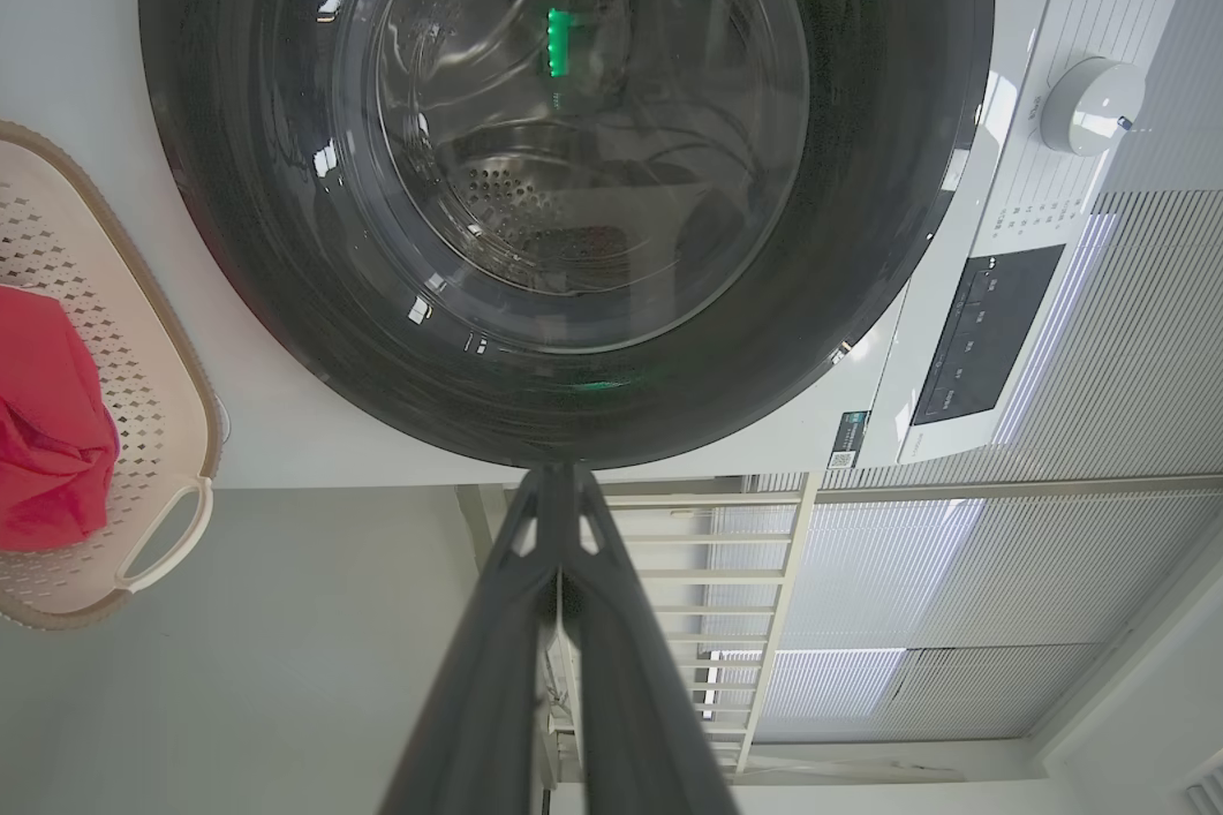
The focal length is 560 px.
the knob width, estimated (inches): 2.2
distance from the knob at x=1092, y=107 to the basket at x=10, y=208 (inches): 29.5
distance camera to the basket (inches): 15.1
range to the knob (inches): 13.7
